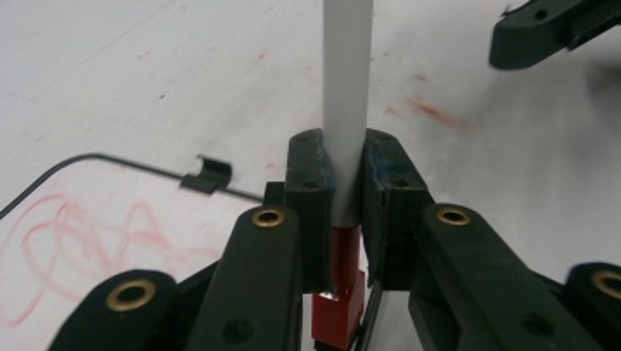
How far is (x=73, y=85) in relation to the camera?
0.239 m

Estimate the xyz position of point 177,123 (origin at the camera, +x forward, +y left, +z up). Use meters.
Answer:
(0.207, 0.072, 0.028)

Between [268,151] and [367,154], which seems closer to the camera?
[367,154]

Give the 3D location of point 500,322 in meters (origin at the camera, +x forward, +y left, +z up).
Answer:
(0.049, -0.025, -0.020)

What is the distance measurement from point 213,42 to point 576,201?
23.9cm

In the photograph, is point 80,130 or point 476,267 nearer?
point 476,267

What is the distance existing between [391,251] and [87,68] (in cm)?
25.6

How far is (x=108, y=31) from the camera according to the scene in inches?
11.32

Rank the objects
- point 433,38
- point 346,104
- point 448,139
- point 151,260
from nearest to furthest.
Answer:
1. point 346,104
2. point 151,260
3. point 448,139
4. point 433,38

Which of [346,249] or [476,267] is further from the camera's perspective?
[346,249]

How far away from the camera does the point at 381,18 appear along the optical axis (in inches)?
11.04

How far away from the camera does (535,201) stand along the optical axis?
6.23 inches

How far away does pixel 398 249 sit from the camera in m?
0.078

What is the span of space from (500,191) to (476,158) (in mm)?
22

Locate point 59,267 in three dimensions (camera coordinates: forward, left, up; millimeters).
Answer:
(144, 96, -35)

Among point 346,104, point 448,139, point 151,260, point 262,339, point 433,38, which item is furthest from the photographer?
point 433,38

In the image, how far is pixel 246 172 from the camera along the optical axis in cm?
17.9

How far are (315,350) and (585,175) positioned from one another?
145mm

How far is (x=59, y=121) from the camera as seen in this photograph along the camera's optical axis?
0.702 ft

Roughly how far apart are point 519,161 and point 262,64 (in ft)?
0.530

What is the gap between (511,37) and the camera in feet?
0.347

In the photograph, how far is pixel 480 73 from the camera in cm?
22.6
